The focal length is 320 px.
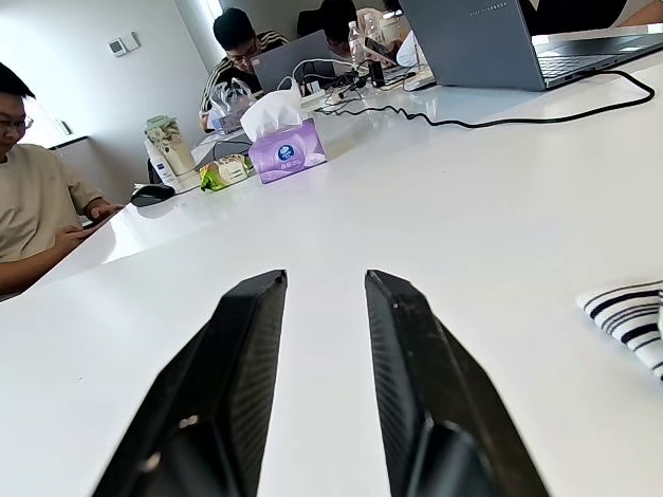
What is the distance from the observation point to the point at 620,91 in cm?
41.9

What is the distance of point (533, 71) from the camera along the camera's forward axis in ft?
1.552

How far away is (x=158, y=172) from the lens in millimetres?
898

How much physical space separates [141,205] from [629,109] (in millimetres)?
967

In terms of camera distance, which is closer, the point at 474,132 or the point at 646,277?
the point at 646,277

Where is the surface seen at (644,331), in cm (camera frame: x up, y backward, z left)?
(-3.9, -14.6, -14.7)

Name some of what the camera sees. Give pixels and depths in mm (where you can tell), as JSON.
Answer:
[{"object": "black cable", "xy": [512, 121]}, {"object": "laptop", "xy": [492, 37]}, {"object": "tissue box", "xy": [282, 152], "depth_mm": 586}]

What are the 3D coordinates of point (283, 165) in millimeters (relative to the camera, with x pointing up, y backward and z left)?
(151, -592, 87)

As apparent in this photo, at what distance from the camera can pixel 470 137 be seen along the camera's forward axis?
47.2cm

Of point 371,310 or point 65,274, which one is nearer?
point 371,310

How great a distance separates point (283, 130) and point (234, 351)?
585mm

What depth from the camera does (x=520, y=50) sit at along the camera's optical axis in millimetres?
465

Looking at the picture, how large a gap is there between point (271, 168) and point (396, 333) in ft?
1.866

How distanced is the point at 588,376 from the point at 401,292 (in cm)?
12.5

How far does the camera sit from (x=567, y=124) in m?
0.392

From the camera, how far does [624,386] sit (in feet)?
0.425

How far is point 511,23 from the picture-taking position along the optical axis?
17.63 inches

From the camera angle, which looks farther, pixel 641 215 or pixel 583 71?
pixel 583 71
